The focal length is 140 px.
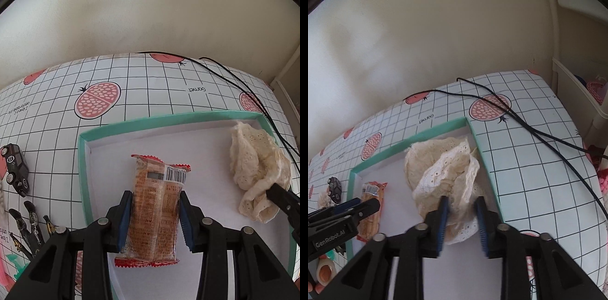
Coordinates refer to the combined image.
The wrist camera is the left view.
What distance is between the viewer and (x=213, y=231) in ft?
0.210

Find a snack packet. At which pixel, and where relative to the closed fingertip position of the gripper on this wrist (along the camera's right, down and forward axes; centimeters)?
(157, 203), offset (0.3, -0.2, -2.5)

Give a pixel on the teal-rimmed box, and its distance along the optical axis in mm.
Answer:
[153, 120], 134 mm

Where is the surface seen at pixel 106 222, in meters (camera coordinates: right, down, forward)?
(-0.026, 0.043, 0.074)

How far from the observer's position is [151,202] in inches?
4.04

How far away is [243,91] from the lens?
7.97 inches

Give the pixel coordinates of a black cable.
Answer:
(234, 76)

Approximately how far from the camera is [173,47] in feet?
0.878

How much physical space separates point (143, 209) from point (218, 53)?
381 millimetres

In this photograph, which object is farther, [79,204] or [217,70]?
[217,70]

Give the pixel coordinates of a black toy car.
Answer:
[16, 169]

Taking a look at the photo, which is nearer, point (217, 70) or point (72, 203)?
point (72, 203)

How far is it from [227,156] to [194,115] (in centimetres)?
6.3

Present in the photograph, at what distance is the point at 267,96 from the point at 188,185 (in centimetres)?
28.9

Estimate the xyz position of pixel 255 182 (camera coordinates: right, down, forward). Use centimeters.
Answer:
(10.7, 3.1, 11.2)

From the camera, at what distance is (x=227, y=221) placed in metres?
0.120

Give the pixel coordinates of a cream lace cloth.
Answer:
(255, 166)

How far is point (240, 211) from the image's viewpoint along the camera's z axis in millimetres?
123

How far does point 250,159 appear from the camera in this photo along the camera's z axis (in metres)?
0.111

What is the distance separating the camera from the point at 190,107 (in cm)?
17.8

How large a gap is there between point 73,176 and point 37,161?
0.063 meters

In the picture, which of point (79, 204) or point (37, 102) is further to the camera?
point (37, 102)
